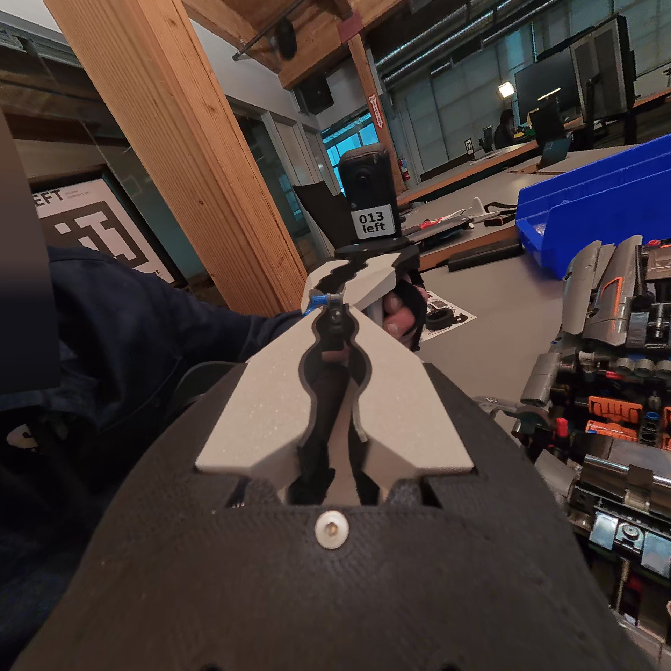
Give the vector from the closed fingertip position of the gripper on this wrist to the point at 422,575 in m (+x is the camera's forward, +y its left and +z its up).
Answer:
(-0.108, -0.013, -0.053)

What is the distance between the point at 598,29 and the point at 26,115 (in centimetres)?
291.7

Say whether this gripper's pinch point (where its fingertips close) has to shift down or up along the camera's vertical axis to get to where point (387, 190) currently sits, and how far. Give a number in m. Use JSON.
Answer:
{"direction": "up", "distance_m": 0.115}

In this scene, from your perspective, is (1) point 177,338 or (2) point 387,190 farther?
(1) point 177,338

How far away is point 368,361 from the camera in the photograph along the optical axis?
0.313 feet

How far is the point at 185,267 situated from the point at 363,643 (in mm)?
2919

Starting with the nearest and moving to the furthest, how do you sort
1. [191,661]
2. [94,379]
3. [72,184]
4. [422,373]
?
[191,661], [422,373], [94,379], [72,184]

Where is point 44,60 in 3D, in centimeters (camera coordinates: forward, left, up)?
(166.3, 172.1, 162.4)

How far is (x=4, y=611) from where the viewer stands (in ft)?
0.649

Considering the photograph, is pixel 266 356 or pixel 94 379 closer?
pixel 266 356

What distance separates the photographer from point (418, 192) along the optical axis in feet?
5.328

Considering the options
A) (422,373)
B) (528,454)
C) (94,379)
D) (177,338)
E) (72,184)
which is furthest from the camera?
(72,184)

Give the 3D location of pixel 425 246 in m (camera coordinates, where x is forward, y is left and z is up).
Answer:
(0.671, -0.215, 0.211)

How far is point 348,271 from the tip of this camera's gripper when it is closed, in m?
0.087

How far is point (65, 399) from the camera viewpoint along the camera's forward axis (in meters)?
0.256

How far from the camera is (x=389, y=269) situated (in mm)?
196

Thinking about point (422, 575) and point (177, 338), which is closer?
point (422, 575)

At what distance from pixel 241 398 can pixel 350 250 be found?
0.688 feet

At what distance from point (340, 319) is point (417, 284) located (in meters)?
0.163

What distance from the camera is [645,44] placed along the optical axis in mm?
4348

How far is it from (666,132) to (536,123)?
1.239 metres

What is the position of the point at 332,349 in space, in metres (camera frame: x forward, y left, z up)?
(0.145, 0.002, -0.007)

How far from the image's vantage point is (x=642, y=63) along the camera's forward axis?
4381mm

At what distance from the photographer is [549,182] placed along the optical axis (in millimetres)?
484

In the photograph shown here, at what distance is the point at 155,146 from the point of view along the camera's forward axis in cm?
58.4

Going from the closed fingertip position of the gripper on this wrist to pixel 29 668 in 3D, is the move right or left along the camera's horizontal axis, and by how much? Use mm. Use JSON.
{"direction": "left", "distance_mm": 42}

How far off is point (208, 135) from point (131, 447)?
1.925ft
